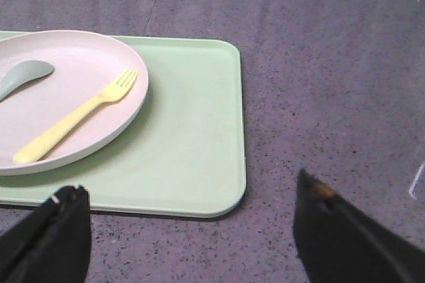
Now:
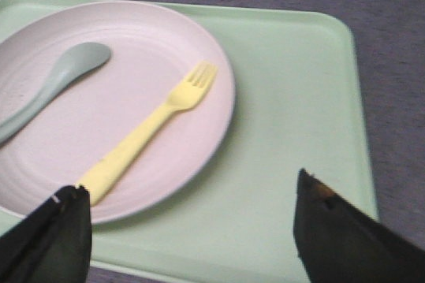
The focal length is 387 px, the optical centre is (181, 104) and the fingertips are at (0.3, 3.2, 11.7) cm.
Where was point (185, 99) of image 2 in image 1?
[112, 95]
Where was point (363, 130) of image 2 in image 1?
[243, 112]
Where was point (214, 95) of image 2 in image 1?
[134, 91]
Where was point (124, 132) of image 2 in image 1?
[60, 119]
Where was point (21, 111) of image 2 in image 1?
out of view
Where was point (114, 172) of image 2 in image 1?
[50, 143]
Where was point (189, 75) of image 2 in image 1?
[116, 79]
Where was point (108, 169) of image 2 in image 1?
[44, 141]
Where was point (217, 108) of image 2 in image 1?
[135, 97]
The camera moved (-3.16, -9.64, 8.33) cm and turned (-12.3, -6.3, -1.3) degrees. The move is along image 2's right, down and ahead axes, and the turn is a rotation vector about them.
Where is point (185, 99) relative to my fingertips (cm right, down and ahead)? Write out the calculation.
Same point in image 1: (112, 95)
Lens distortion: small
With the camera's turn undone = (112, 95) rotated by (12.3, 6.3, 1.3) degrees = (155, 10)
Shift in y = 10 - 99 = -89 px
Pixels from centre = 10 - 104 = -94 px
Depth = (focal length · move down - pixels from centre · move ahead) / shift = (387 · (-9.64) - (-94) · 8.33) / (-89) = (-3730.68 - (-783.02)) / (-89) = -2947.66 / (-89) = 33.1 cm
Right of the camera = (x - centre x) · depth / focal length = (185 - 181) · 33.1 / 387 = 0.3 cm
Down from the camera = (y - centre y) · depth / focal length = (99 - 104) · 33.1 / 387 = -0.4 cm
From the fingertips = (right, down, depth) - fingertips = (0.3, -0.4, 33.1) - (0.3, 3.2, 11.7) = (0.0, -3.6, 21.4) cm
Between the fingers? no
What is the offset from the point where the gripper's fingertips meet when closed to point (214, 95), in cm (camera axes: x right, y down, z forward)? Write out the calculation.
Same point in image 1: (134, 91)
Lens distortion: small
With the camera's turn undone = (134, 91) rotated by (12.3, 6.3, 1.3) degrees = (177, 6)
Shift in y = 6 - 95 = -89 px
Pixels from centre = 6 - 104 = -98 px
Depth = (focal length · move down - pixels from centre · move ahead) / shift = (387 · (-9.64) - (-98) · 8.33) / (-89) = (-3730.68 - (-816.34)) / (-89) = -2914.34 / (-89) = 32.7 cm
Right of the camera = (x - centre x) · depth / focal length = (214 - 181) · 32.7 / 387 = 2.8 cm
Down from the camera = (y - centre y) · depth / focal length = (95 - 104) · 32.7 / 387 = -0.8 cm
From the fingertips = (right, down, depth) - fingertips = (2.8, -0.8, 32.7) - (0.3, 3.2, 11.7) = (2.5, -4.0, 21.0) cm
Between the fingers? no
